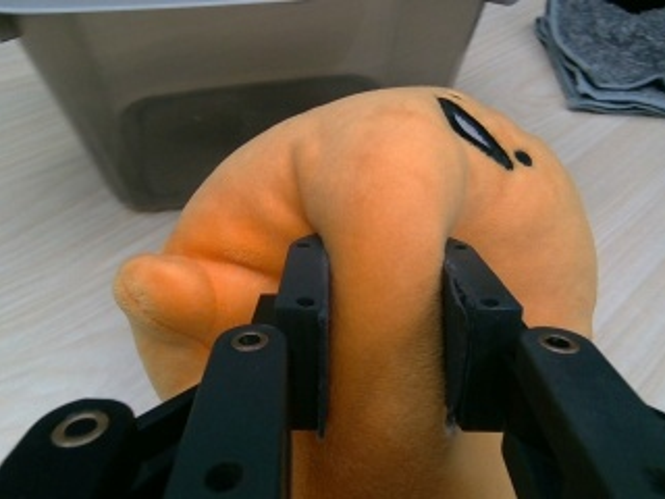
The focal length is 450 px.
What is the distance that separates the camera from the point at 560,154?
312 millimetres

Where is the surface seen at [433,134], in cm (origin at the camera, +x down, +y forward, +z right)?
(-2.7, 10.4, 2.3)

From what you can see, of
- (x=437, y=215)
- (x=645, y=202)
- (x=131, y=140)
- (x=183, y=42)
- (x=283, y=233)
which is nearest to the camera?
(x=437, y=215)

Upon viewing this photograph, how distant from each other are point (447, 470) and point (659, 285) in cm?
22.4

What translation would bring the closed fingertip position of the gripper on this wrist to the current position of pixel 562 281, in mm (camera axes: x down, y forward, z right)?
(1, 11, 53)

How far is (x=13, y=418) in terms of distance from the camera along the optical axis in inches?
7.42

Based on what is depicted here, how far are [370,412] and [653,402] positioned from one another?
0.610ft

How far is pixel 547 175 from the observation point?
5.43 inches

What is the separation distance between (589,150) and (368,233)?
29.4 centimetres

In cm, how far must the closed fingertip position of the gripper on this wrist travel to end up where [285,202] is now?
3.0

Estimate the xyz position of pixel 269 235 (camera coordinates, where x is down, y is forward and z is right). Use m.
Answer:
(-0.003, 0.116, -0.016)

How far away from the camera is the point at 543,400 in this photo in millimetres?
62

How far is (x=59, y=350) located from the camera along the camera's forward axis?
0.208 m

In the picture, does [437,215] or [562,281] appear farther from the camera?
[562,281]

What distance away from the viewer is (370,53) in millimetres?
216

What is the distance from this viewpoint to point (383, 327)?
0.284 feet

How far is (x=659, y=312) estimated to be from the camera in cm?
23.2

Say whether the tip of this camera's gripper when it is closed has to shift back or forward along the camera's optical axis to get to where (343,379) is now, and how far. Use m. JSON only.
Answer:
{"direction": "back", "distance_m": 0.025}

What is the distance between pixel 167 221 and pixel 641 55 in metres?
0.396

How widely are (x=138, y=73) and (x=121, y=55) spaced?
10mm

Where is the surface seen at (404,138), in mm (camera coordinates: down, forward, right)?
(-24, 98, 16)

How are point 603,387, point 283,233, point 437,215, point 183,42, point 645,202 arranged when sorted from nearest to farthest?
point 603,387
point 437,215
point 283,233
point 183,42
point 645,202

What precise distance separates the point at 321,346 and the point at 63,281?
0.674ft

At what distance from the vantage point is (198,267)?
0.378 ft

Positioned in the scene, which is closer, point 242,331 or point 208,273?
point 242,331

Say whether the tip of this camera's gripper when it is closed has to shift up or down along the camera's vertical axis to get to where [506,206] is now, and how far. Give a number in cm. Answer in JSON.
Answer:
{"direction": "up", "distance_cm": 1.9}

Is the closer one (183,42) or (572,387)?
(572,387)
